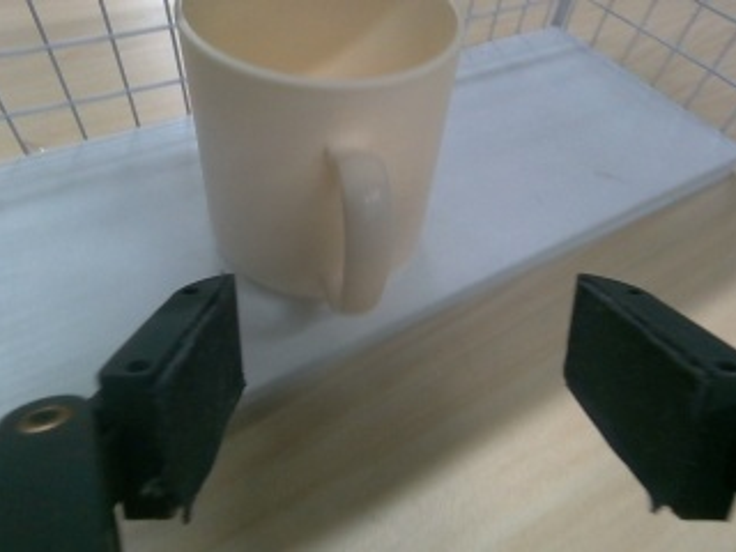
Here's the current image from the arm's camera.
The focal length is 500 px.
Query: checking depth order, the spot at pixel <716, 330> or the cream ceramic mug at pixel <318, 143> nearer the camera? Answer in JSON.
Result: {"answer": "cream ceramic mug at pixel <318, 143>"}
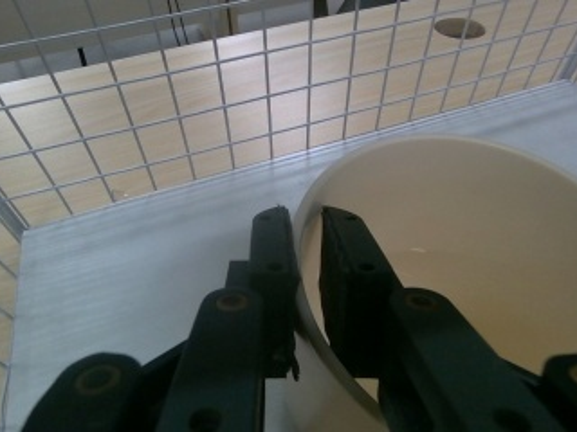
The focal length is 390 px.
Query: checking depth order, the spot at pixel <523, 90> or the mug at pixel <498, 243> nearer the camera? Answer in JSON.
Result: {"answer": "mug at pixel <498, 243>"}
